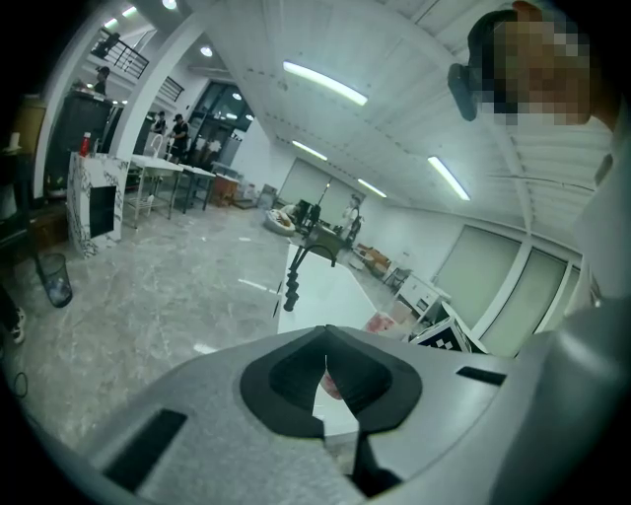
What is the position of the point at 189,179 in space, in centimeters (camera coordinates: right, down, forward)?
(-231.0, -130.7, 199.5)

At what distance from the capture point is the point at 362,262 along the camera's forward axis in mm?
4518

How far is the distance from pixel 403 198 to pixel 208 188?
5.963m

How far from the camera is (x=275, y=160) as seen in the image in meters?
5.393

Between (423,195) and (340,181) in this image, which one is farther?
(340,181)

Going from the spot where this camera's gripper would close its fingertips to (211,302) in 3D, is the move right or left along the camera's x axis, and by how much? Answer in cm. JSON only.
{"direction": "left", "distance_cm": 90.9}

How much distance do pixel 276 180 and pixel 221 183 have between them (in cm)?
277.2

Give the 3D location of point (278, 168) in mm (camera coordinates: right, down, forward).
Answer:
(-1670, -3433, 5488)

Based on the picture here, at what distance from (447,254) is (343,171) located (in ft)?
15.177

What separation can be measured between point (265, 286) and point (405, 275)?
3.873 metres

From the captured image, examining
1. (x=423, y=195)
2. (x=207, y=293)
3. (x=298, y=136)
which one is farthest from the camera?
(x=298, y=136)

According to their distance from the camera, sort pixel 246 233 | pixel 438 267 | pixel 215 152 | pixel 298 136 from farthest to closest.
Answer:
pixel 215 152
pixel 298 136
pixel 438 267
pixel 246 233

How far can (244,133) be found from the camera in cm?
506.5

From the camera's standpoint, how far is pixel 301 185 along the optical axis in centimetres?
560.6

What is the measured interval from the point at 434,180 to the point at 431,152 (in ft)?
3.271

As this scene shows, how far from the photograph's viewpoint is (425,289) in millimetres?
2927

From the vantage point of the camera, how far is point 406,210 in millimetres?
5083

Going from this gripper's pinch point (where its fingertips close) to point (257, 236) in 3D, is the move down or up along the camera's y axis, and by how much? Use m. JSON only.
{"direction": "up", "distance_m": 0.379}

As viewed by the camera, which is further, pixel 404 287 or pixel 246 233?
pixel 404 287

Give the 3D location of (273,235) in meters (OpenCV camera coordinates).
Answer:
(-1.082, -0.401, 3.408)

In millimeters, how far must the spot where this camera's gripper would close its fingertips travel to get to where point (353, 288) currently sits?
1409

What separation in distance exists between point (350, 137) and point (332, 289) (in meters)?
3.593

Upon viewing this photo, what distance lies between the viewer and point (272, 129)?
4542mm

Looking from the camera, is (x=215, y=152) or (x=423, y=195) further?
(x=215, y=152)

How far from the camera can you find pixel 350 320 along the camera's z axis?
48.41 inches

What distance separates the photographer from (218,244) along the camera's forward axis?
1878 millimetres

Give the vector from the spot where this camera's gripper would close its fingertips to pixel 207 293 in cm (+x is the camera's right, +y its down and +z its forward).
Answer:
(-98.5, 30.7, 98.8)
